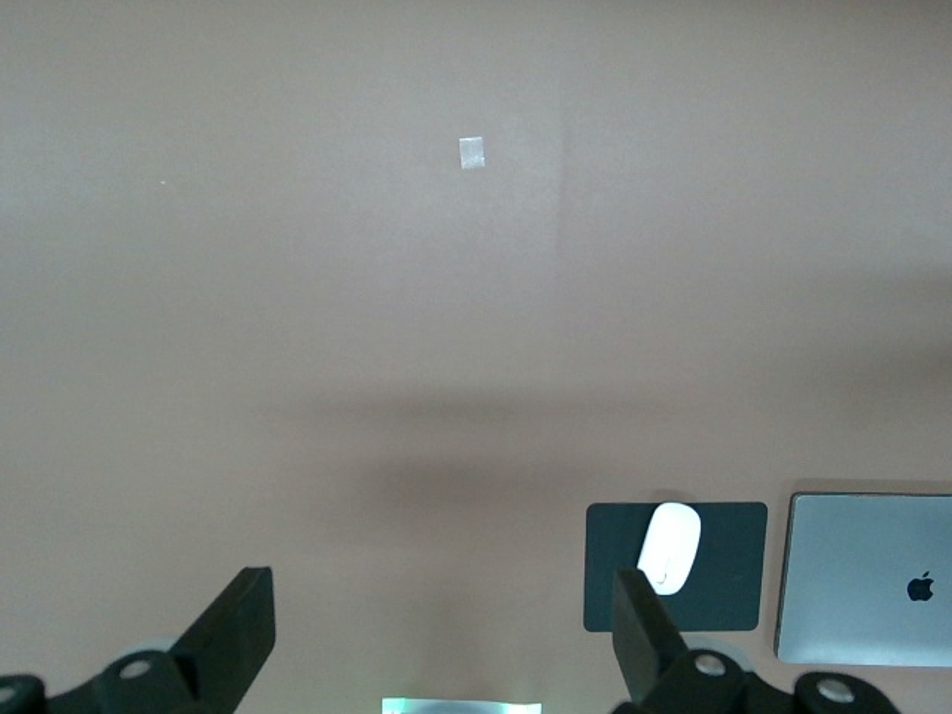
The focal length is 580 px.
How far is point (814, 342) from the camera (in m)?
0.624
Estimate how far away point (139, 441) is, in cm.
65.2
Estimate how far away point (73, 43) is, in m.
0.575
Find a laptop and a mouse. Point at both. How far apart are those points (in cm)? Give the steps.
Laptop: at (867, 579), depth ≈ 66.9 cm
Mouse: at (670, 545), depth ≈ 65.0 cm
Difference in the image plane ≈ 24.4 cm
Depth difference = 66.9 - 65.0 = 1.9 cm
Total distance = √(difference in the image plane² + depth difference²) = √(24.4² + 1.9²) = 24.5 cm
